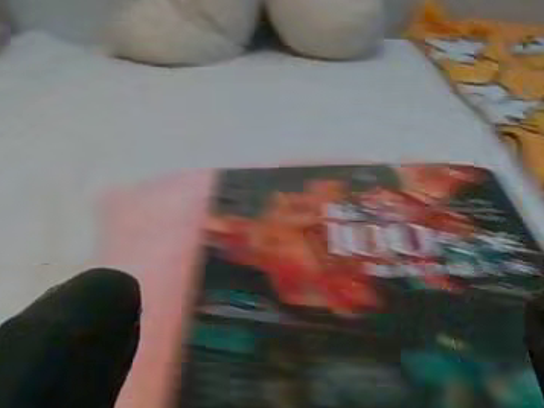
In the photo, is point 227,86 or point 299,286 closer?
point 299,286

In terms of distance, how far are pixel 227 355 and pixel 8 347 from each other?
0.480 feet

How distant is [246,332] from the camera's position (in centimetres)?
22.3

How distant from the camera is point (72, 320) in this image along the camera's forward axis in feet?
0.266

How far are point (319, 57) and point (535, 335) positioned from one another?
0.997m

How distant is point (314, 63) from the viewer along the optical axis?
1.042m

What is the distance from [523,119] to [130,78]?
0.568 meters

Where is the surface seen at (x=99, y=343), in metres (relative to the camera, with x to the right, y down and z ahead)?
(-0.023, 0.019, 0.084)

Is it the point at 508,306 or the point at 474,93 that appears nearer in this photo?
the point at 508,306

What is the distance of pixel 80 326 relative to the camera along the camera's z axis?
80 mm

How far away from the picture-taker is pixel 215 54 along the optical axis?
1.056m

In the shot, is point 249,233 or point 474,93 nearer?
point 249,233

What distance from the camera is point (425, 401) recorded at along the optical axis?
0.193m

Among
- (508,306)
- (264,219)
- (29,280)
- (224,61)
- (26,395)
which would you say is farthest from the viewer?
(224,61)

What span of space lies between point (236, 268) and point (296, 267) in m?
0.024

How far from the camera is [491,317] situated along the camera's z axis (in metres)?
0.226

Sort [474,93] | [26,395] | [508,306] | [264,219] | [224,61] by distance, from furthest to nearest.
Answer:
[224,61] > [474,93] > [264,219] > [508,306] > [26,395]

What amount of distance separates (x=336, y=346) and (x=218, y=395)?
0.145 ft

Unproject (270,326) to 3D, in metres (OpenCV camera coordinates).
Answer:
(-0.001, 0.045, 0.225)

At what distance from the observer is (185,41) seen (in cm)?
103.2

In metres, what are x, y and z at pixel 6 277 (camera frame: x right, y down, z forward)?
(-0.206, 0.058, 0.486)

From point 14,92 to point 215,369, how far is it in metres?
0.824

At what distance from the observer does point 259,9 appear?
108.8cm
